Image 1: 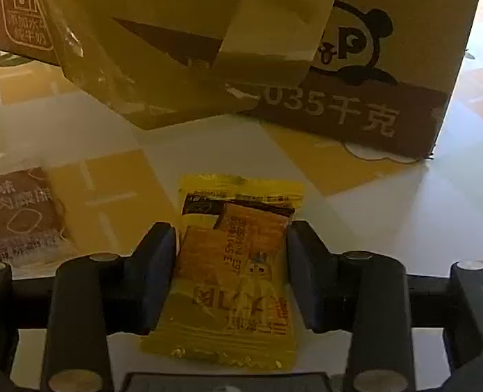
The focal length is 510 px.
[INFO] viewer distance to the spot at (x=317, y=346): 141 mm
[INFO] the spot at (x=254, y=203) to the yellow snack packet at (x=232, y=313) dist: 36 mm
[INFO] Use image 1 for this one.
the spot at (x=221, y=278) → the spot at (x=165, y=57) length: 83 mm
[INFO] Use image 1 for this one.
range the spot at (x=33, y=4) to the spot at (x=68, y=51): 94 mm
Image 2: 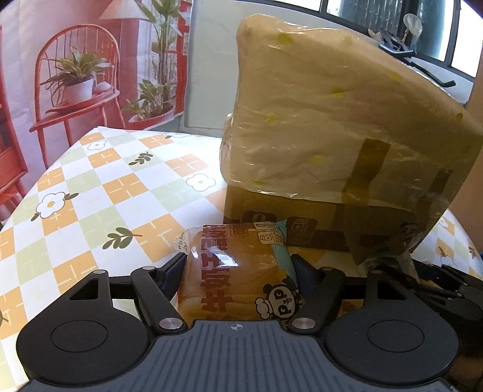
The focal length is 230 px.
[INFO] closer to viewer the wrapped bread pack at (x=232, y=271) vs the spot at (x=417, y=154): the wrapped bread pack at (x=232, y=271)
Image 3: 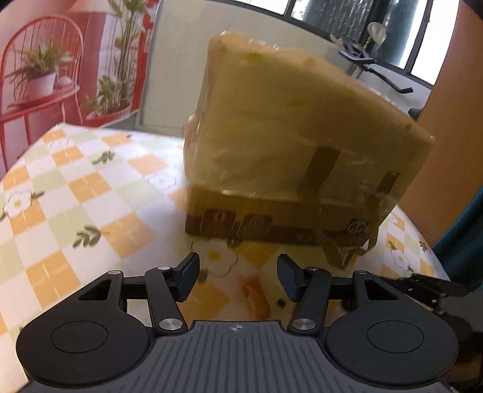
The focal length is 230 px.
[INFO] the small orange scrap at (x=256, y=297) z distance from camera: 234 mm
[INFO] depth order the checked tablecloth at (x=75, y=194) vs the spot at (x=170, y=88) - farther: the spot at (x=170, y=88)
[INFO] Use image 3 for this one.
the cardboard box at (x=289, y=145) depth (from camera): 194 mm
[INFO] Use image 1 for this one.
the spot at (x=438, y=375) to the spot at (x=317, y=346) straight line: 39 mm
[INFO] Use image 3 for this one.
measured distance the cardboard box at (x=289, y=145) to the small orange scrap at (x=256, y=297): 162 mm
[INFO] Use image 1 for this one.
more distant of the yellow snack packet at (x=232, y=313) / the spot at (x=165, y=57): the spot at (x=165, y=57)
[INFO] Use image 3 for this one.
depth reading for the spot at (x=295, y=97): 163 mm
